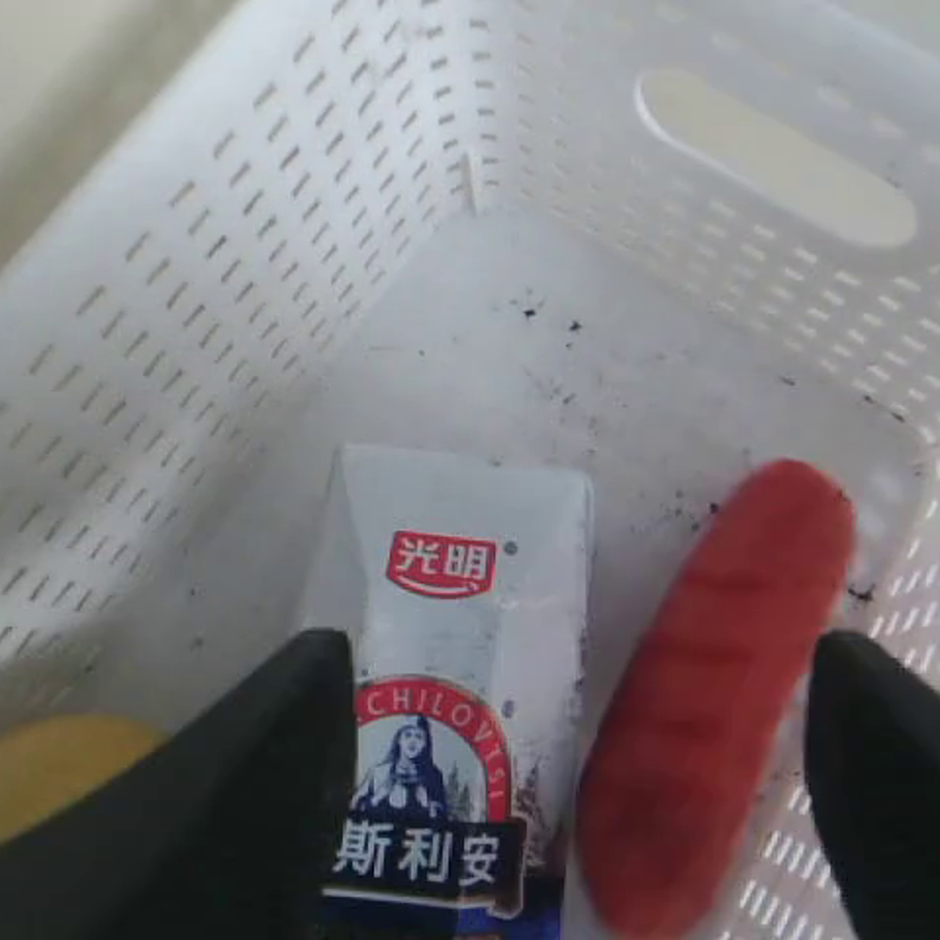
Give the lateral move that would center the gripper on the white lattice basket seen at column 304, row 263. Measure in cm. left by 5.2
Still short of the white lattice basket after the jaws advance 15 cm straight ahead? no
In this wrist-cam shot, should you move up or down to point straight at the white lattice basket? up
